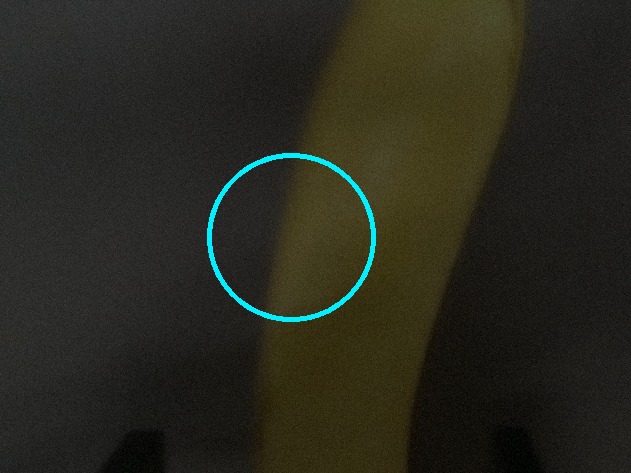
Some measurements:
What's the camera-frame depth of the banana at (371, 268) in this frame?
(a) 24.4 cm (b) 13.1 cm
(b) 13.1 cm
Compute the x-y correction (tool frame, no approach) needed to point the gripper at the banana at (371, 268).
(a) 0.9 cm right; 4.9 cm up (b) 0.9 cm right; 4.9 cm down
(a) 0.9 cm right; 4.9 cm up
